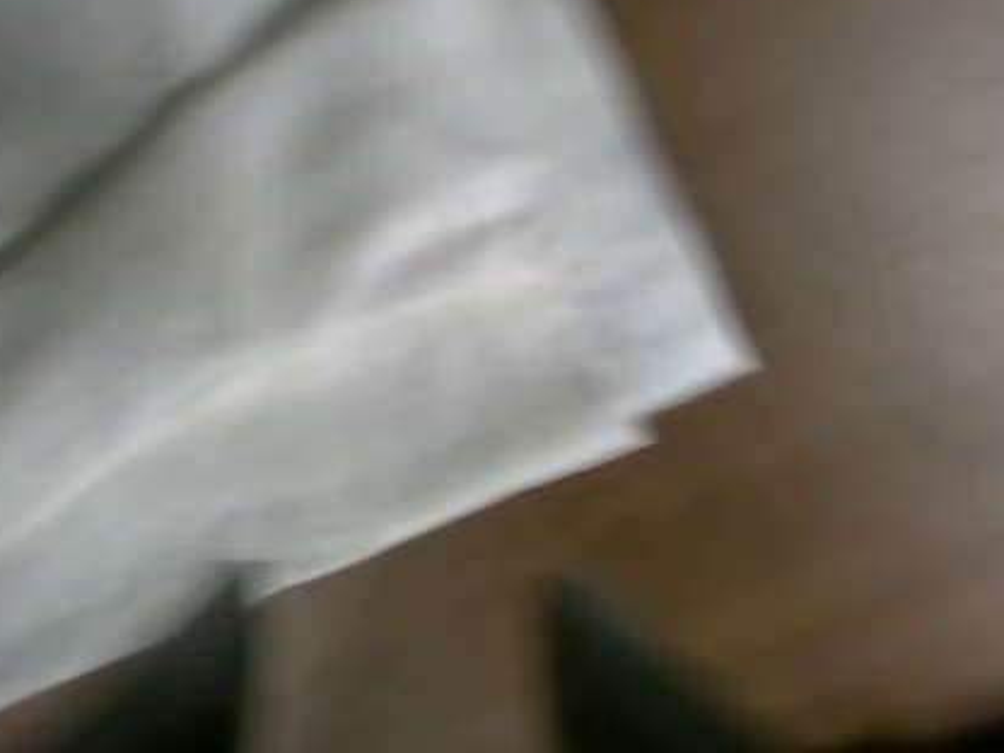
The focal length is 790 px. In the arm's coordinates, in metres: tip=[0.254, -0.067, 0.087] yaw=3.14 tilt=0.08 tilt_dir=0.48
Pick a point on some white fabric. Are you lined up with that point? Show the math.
White fabric: pixel (363, 314)
Where the gripper would land: (432, 275)
Gap right in the picture ≈ -0.017 m
Gap up in the picture ≈ -0.011 m
Picture right, in the arm's axes = (cos(yaw), sin(yaw)) = (cos(3.14), sin(3.14)) = (-1.000, 0.002)
Picture up, in the arm's axes = (-sin(yaw), cos(yaw)) = (-0.002, -1.000)
Move = gap right · picture right + gap up · picture up = -0.017 · (-1.000, 0.002) + (-0.011) · (-0.002, -1.000) = (0.017, 0.011) m
New position = tip + move = (0.254, -0.067) + (0.017, 0.011) = (0.271, -0.056) m
Distance to move = √(0.017² + 0.011²) = 0.02025 m
Lined up (within 0.02 m)? 0.02025 ≥ 0.02, so no
